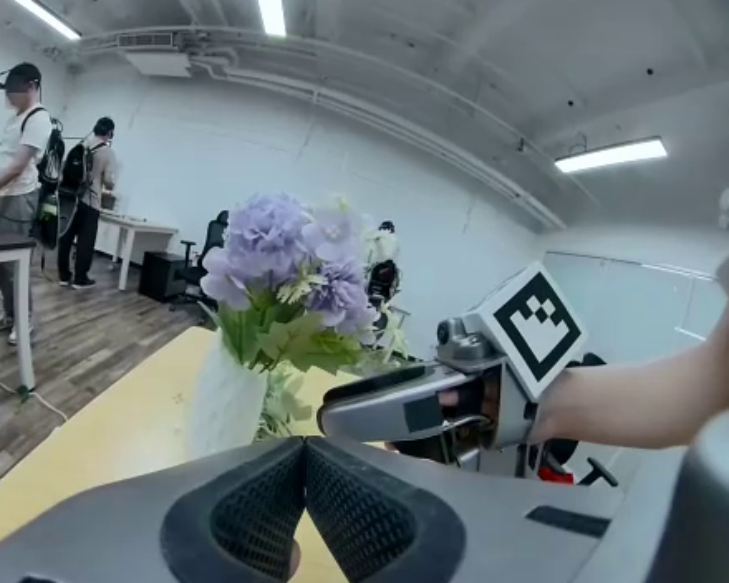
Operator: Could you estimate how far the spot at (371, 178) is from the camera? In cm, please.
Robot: 354.4 cm.
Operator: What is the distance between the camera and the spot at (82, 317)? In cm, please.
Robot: 127.4 cm.
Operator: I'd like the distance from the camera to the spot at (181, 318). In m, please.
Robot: 2.097 m.
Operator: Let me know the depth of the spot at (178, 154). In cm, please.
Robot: 281.0 cm.
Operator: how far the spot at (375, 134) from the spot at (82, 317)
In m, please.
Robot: 4.177 m.
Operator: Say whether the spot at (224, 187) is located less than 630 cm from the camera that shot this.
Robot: Yes.
